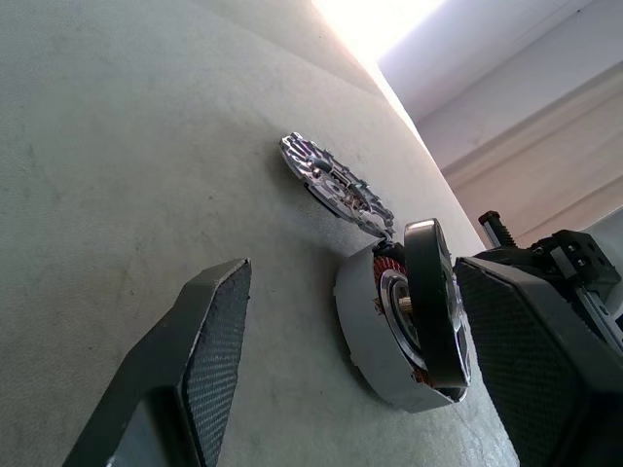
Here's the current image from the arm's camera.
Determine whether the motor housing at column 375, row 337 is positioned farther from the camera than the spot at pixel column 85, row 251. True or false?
true
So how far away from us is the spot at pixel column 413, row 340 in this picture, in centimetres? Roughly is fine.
About 17 cm from the camera.
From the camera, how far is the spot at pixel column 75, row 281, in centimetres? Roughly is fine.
The spot at pixel column 75, row 281 sits about 10 cm away.
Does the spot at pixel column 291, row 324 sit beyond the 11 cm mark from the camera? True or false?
true
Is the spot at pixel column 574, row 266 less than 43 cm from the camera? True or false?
true
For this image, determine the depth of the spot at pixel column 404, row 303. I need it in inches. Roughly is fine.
The depth is 7 in.
